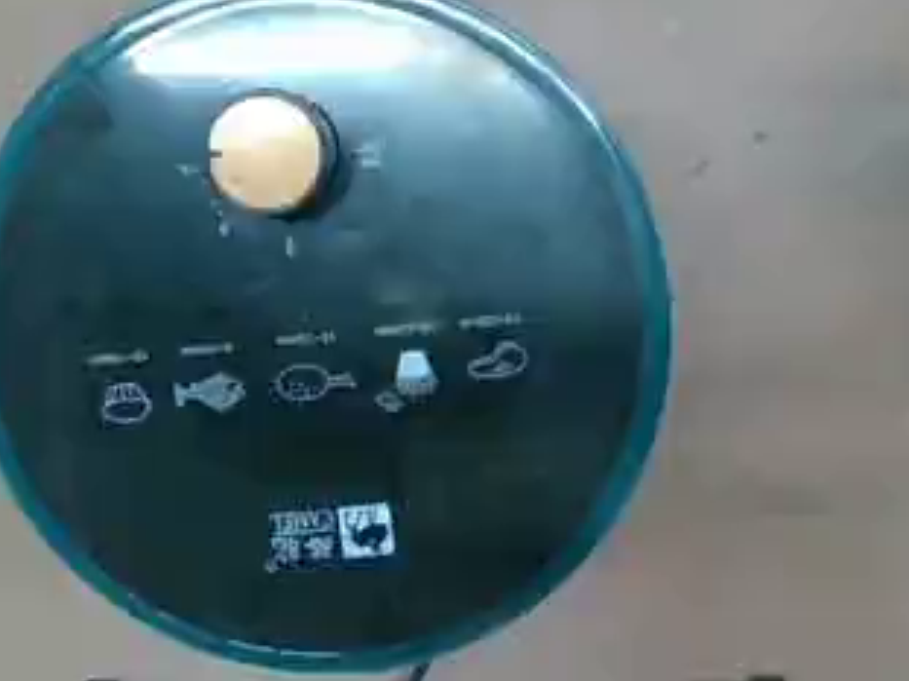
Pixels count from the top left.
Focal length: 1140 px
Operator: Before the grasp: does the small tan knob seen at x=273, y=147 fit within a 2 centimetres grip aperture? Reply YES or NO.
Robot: NO.
